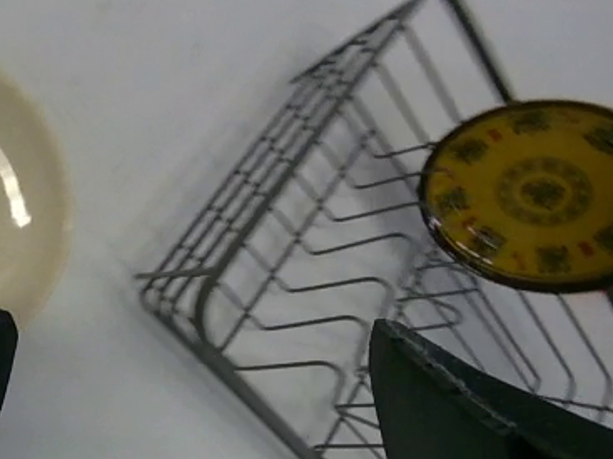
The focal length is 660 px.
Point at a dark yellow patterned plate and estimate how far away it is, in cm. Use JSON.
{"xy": [538, 191], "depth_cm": 40.2}
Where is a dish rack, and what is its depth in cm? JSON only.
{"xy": [308, 246], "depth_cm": 44.7}
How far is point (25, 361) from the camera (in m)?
0.336
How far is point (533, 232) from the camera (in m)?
0.407
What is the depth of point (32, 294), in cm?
33.4
